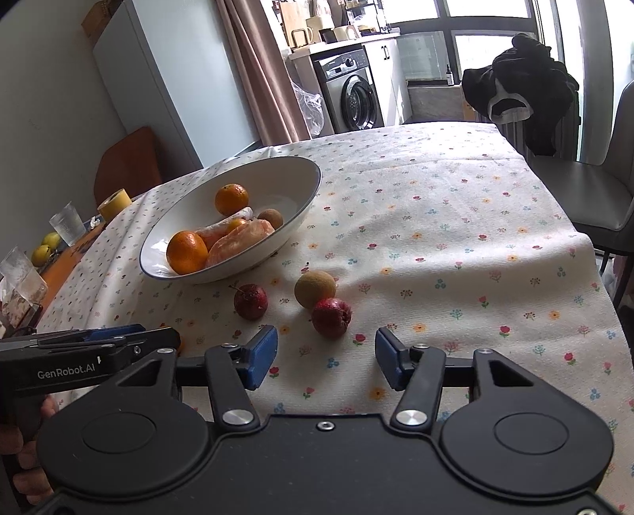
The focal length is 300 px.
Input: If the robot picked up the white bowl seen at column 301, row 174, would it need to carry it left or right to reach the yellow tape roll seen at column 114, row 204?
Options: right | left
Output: left
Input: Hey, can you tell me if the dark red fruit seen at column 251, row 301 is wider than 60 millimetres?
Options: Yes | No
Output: No
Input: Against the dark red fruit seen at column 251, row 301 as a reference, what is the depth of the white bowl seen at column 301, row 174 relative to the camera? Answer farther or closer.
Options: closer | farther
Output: farther
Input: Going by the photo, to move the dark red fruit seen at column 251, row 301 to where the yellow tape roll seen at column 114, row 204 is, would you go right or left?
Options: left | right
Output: left
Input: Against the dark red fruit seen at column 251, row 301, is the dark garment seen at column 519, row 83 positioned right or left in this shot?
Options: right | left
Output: right
